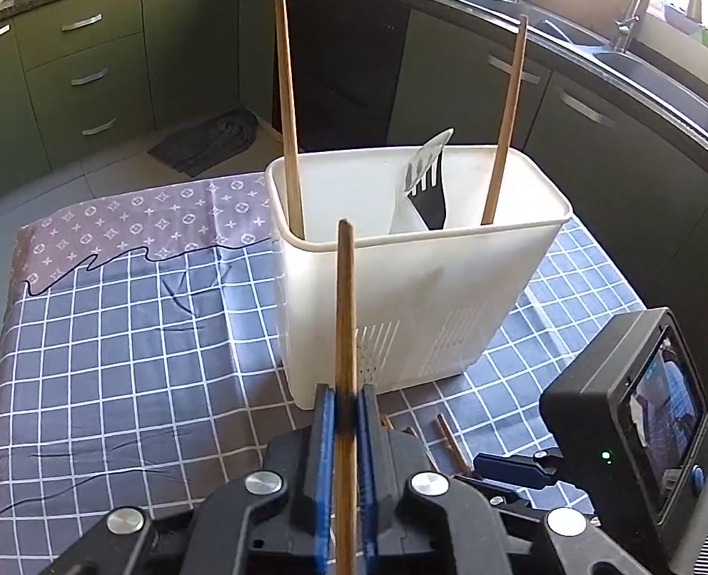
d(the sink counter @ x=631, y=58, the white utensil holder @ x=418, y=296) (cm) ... 115.6
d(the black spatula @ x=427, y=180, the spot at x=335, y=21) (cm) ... 116.0
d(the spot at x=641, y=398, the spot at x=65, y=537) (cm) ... 31.4
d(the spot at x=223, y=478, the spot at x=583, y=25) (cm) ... 138.3
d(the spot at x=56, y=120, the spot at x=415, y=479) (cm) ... 175.2
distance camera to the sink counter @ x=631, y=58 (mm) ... 880
